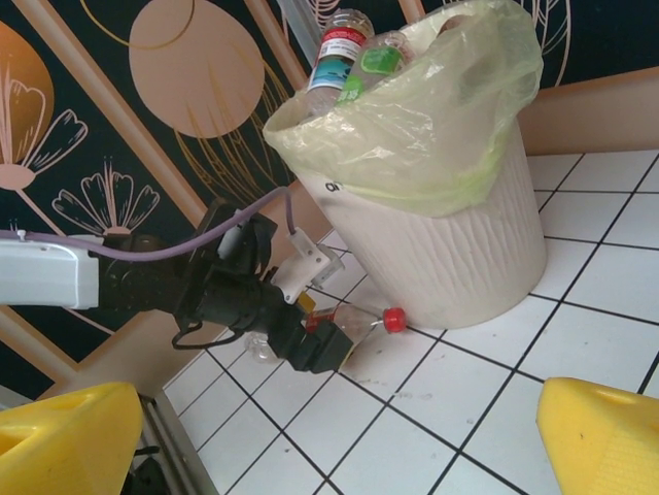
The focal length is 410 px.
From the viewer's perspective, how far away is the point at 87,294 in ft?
1.10

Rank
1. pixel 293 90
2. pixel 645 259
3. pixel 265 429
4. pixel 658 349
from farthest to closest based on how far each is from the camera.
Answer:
pixel 293 90 → pixel 265 429 → pixel 645 259 → pixel 658 349

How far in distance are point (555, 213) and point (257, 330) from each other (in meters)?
0.43

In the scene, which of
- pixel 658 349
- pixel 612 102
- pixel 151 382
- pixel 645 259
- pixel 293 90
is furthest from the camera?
pixel 293 90

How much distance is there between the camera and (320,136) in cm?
34.6

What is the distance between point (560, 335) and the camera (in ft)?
1.36

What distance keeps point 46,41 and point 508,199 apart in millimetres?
707

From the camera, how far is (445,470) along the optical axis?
0.37 metres

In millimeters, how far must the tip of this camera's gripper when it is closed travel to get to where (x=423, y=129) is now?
269

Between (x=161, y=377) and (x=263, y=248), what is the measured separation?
52.0cm

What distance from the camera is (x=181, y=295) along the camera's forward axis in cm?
36.2

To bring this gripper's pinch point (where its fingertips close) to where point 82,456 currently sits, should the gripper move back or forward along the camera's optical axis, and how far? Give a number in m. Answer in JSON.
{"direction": "back", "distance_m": 0.019}

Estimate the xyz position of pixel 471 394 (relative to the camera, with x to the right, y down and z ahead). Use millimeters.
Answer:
(145, 145, 413)

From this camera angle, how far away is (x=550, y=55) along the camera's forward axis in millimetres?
580

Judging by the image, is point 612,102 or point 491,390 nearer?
point 491,390

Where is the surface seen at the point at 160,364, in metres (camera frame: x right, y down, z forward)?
(-0.327, 0.217, 0.782)

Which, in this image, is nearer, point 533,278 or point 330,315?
point 533,278

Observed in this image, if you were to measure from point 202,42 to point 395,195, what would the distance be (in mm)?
597

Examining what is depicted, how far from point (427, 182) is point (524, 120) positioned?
0.43 m

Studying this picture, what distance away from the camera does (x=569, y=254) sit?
490 millimetres

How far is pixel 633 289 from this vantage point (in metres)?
0.41

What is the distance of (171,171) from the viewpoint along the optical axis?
0.75m

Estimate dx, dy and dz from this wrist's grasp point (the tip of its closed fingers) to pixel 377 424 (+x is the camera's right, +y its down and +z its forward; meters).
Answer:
(0.050, 0.153, 0.348)

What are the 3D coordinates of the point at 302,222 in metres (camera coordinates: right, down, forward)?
(-0.061, -0.067, 0.919)

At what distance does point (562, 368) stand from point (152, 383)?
70.1cm

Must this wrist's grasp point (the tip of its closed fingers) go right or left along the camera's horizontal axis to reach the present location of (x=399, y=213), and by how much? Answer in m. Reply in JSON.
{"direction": "right", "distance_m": 0.064}

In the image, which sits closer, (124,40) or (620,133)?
(620,133)
